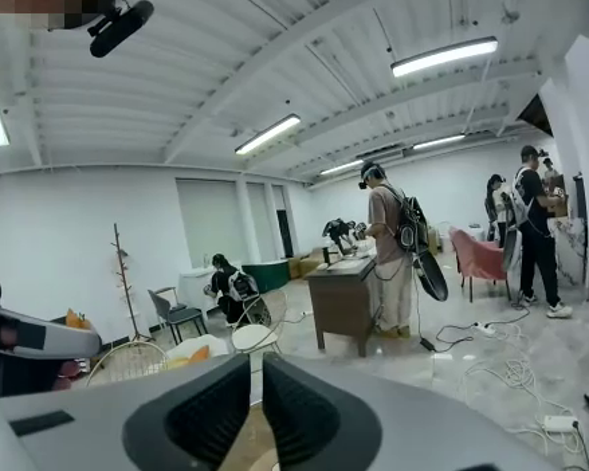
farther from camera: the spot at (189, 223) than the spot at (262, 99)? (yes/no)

yes

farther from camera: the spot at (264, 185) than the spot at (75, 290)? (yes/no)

yes

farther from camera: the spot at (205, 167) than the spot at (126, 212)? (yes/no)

yes

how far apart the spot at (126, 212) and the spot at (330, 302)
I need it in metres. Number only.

3.1

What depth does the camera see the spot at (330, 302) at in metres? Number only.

1.7

